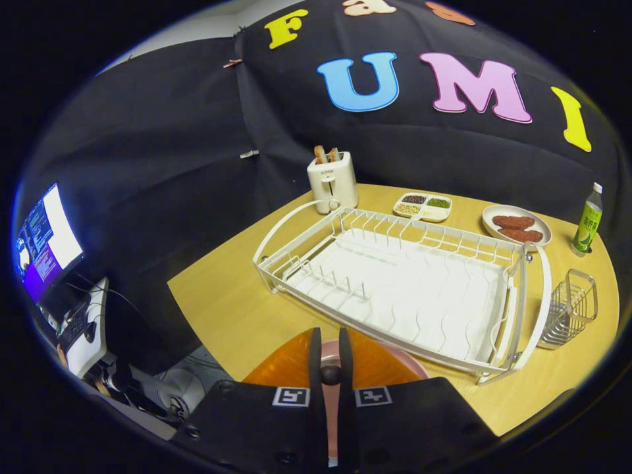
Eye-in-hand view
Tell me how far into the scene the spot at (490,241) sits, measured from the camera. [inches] 10.8 in
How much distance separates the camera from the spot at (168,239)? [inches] 32.7 in
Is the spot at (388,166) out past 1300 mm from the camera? no
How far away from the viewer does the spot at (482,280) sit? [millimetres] 273 mm
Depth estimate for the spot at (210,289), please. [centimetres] 44.1 cm
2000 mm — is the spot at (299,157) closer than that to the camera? yes
